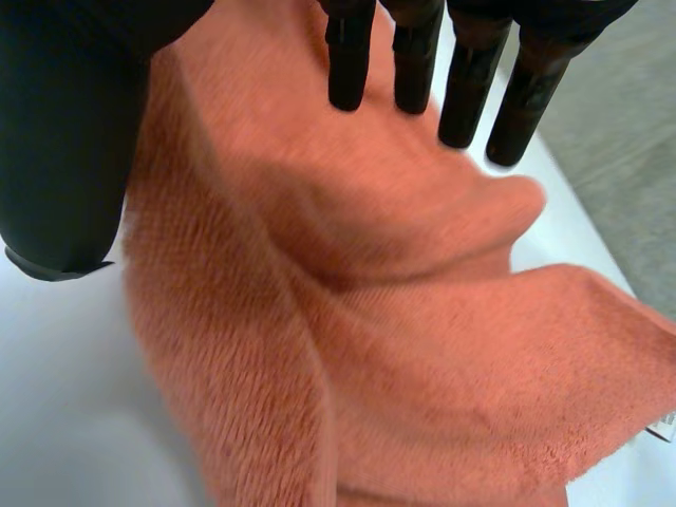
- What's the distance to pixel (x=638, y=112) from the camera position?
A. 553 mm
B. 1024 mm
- A
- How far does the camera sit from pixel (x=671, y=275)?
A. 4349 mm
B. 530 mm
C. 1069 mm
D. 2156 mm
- B
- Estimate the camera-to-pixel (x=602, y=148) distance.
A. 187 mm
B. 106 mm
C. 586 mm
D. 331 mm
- C
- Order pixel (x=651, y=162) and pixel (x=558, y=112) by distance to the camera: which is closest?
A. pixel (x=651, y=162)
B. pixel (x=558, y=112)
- A
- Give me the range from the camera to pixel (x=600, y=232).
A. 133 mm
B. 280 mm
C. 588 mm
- C
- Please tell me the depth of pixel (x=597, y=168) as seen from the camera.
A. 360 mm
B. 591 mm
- B
